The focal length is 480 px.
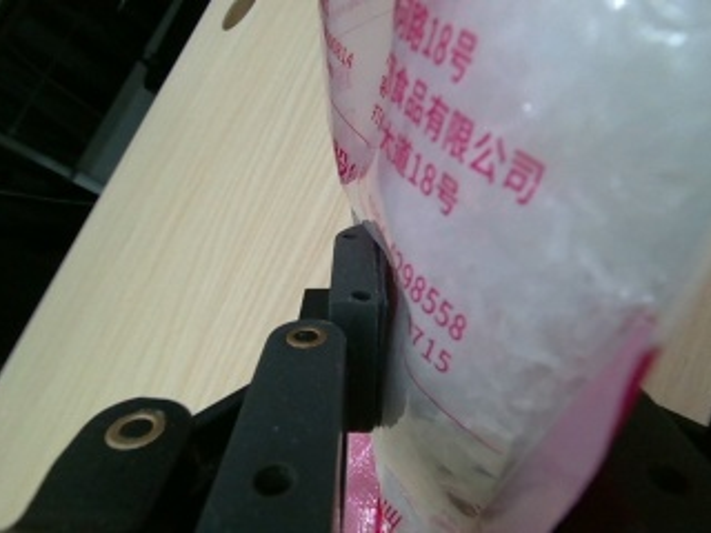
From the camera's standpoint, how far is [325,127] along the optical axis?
0.843ft

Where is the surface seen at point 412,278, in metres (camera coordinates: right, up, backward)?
(0.008, -0.002, -0.071)

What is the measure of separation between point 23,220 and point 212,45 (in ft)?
4.201

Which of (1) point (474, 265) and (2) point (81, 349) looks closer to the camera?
(1) point (474, 265)

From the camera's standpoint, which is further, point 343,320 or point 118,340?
point 118,340

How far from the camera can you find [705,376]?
0.110 meters

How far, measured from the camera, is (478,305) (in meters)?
0.062

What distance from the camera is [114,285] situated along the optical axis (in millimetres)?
353

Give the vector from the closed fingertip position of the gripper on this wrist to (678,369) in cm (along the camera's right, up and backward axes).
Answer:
(6.5, -2.3, -0.3)

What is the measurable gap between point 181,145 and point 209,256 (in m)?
0.140

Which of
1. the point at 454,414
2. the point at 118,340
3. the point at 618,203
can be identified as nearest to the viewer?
the point at 618,203

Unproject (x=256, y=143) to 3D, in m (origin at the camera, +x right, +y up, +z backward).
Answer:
(-0.060, 0.076, -0.299)

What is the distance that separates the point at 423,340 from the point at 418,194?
0.022m

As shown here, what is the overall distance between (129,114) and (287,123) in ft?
4.544

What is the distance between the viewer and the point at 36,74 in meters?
1.331

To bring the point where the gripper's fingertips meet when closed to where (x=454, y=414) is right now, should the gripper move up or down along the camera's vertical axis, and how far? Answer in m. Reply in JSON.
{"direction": "down", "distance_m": 0.019}

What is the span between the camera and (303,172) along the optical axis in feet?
0.833

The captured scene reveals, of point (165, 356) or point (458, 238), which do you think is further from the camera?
point (165, 356)

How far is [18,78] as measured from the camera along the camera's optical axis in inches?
51.52

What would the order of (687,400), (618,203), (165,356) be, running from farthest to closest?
(165,356)
(687,400)
(618,203)

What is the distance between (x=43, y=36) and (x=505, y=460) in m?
1.646

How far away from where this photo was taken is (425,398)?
0.242ft

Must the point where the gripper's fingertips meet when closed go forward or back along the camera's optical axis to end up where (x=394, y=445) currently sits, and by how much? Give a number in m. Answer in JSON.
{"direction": "back", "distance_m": 0.027}

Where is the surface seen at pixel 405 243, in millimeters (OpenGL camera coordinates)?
(7, 3, -71)

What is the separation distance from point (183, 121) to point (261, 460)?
0.391 m

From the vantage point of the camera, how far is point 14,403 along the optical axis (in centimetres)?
38.9

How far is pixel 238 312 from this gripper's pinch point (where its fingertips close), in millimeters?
150
